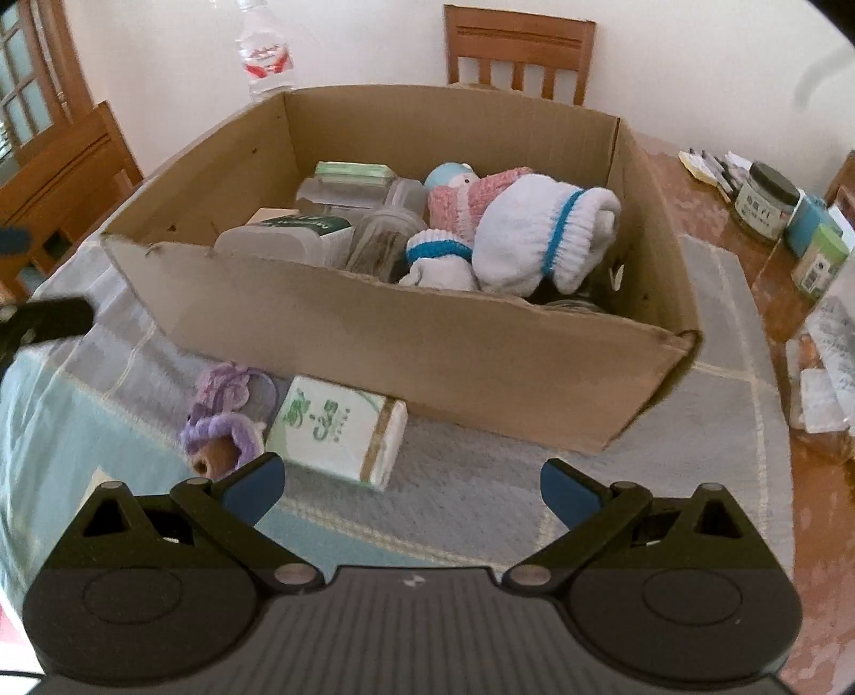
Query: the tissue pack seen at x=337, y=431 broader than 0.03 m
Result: Yep
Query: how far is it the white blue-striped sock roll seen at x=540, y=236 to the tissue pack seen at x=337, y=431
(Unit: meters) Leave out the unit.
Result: 0.135
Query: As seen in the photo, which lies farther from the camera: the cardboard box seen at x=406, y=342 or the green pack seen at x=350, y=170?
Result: green pack
